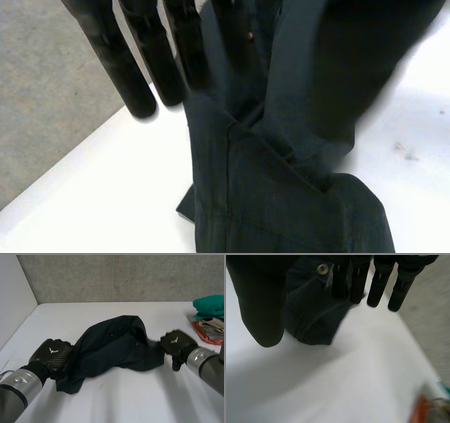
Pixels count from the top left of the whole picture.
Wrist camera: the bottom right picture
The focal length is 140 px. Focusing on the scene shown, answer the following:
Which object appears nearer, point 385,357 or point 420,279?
point 385,357

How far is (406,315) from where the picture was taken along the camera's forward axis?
64.1cm

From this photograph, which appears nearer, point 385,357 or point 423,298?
point 385,357

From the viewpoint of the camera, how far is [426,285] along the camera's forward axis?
570mm

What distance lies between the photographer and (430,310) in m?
0.571

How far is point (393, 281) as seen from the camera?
2.148ft

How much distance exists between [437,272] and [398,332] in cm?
28.8

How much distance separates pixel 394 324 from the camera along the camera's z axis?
0.535 meters

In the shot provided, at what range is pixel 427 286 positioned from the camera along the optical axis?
56.9 centimetres

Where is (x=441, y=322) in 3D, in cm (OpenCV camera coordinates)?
(42.2, -6.3, 55.2)

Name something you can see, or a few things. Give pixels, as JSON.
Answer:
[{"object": "garment", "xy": [313, 314]}]

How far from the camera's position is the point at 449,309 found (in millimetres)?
530

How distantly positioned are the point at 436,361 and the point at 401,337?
0.657 feet

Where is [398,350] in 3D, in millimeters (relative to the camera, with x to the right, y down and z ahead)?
(206, 42, 460)

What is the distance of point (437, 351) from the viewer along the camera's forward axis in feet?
1.842

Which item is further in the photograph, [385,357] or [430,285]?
[430,285]

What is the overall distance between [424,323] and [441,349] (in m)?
0.126

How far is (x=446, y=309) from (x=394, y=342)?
0.898ft
